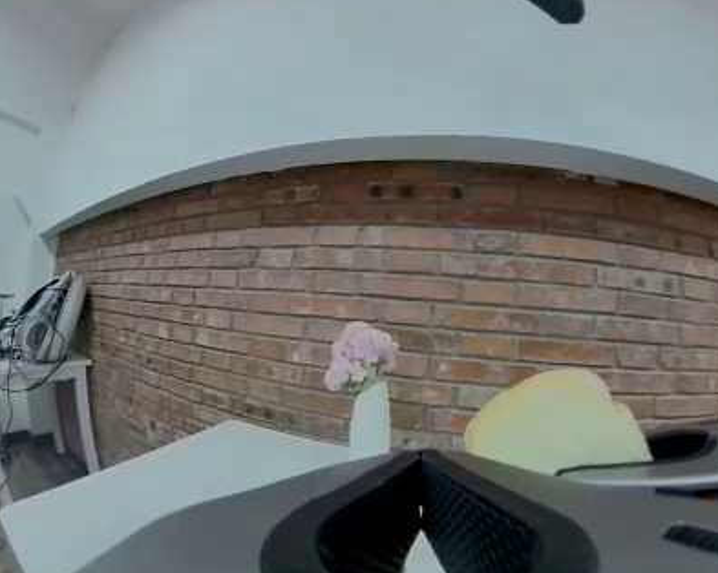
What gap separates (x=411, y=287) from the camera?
603 millimetres

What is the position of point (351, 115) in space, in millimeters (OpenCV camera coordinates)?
(-26, -360, 554)

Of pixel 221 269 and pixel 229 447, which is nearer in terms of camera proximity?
pixel 229 447

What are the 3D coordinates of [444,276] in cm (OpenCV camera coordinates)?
(18.5, -2.5, 58.2)

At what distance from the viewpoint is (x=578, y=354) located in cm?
45.1

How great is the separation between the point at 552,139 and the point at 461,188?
227 millimetres

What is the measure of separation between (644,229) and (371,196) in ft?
2.176

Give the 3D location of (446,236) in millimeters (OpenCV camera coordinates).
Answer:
(191, -116, 593)

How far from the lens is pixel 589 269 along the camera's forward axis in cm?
47.1

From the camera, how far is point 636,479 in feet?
0.205

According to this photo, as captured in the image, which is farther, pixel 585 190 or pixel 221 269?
pixel 221 269

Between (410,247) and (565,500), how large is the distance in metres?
0.596

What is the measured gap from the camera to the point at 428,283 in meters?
0.591

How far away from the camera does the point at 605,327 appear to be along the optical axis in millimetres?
438

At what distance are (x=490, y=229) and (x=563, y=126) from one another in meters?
0.259

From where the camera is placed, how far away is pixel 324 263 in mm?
687

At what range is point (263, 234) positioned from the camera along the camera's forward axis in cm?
76.5

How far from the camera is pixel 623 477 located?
0.227 feet

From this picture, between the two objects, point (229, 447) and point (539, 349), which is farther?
point (229, 447)

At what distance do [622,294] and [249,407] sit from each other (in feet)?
3.202

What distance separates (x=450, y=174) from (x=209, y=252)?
718mm
